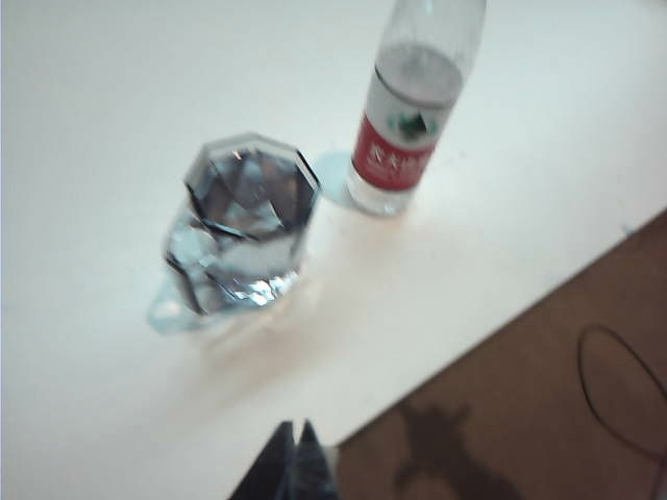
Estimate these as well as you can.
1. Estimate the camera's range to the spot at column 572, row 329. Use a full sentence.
The z-distance from the camera to the spot at column 572, row 329 is 131.3 cm.
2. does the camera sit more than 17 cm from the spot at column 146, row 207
Yes.
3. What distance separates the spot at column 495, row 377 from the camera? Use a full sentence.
Along the camera's viewing axis, the spot at column 495, row 377 is 119.7 cm out.
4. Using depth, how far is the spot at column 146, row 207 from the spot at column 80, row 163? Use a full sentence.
The 3D distance between the spot at column 146, row 207 and the spot at column 80, row 163 comes to 7.1 cm.
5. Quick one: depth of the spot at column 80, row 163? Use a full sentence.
The spot at column 80, row 163 has a depth from the camera of 39.7 cm.
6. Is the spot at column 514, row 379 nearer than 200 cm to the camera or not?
Yes.
